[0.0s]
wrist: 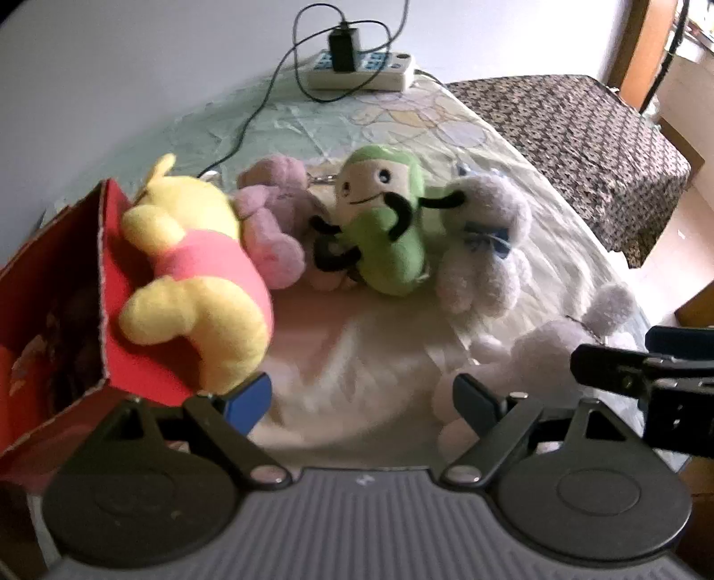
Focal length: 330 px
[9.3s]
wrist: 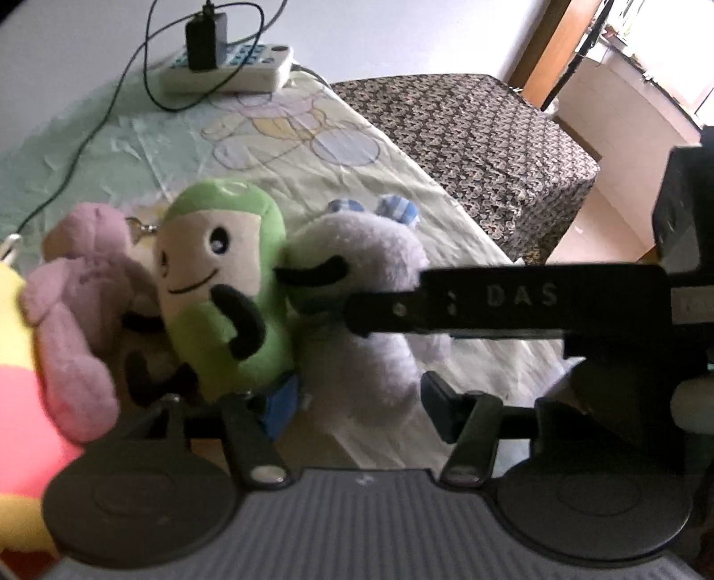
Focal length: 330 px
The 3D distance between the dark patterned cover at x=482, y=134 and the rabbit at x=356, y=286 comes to 23.5 inches.
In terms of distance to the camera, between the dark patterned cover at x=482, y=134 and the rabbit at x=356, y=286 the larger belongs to the dark patterned cover.
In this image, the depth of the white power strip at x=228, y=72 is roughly 11.0 inches.
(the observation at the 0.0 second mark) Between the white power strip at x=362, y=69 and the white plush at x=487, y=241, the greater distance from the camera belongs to the white power strip.
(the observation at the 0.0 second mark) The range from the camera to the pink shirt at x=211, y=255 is 7.1 inches.
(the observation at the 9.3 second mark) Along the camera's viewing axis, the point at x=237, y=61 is 11.3 inches out.
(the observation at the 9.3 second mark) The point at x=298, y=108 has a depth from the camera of 12.1 inches.
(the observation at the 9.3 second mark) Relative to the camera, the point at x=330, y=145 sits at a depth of 11.3 inches.
